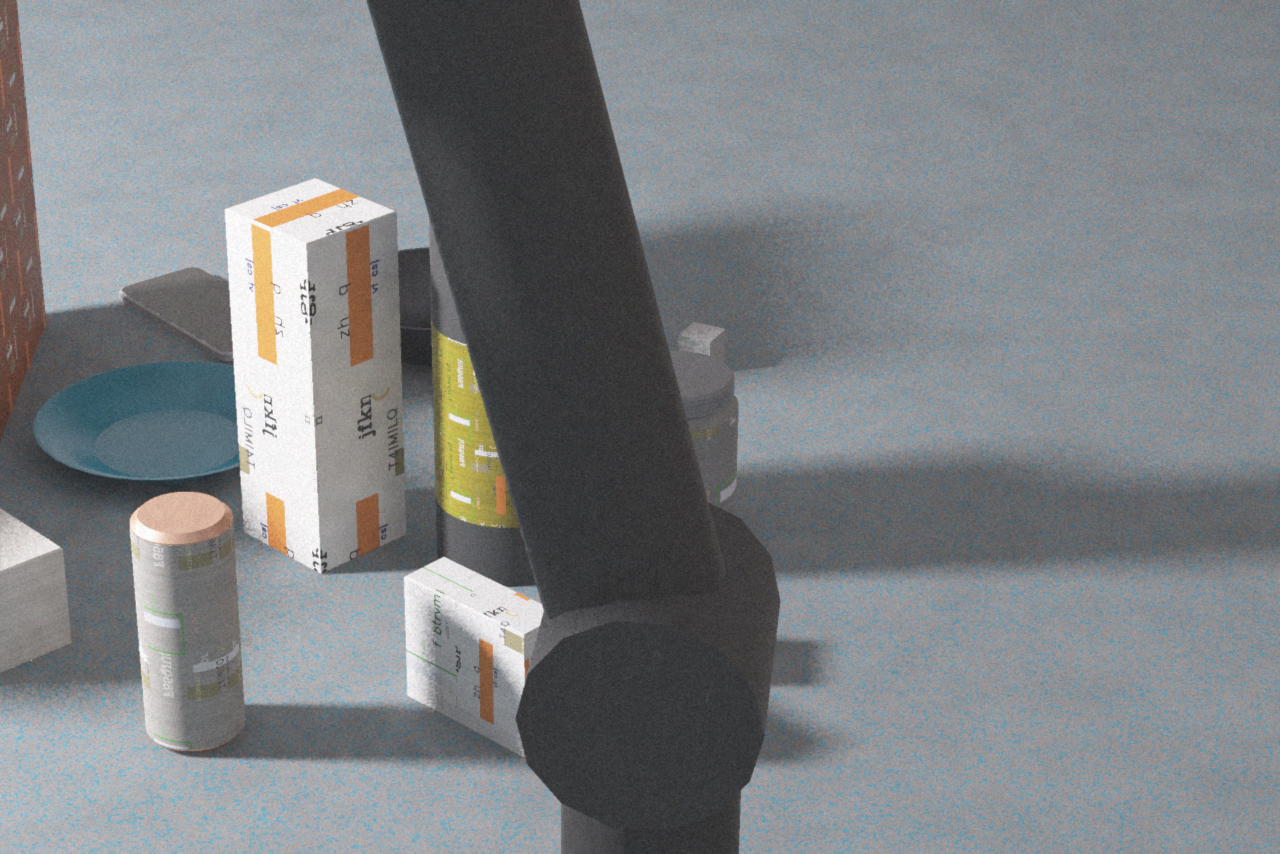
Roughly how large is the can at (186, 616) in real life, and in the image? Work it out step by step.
True span ≈ 14.1 cm
Edges: (179, 492), (195, 752)
Span in the image = sqrt((195 - 179)^2 + (752 - 492)^2) = 260 px
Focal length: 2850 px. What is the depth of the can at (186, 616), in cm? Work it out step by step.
Depth = focal length * true span / span in the image = 2850 * 14.1 / 260 = 154.6 cm
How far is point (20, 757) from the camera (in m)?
1.513
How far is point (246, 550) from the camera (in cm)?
171.4
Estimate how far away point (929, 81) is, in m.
2.458
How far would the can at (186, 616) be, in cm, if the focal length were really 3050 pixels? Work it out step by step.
Depth = focal length * true span / span in the image = 3050 * 14.1 / 260 = 165.4 cm
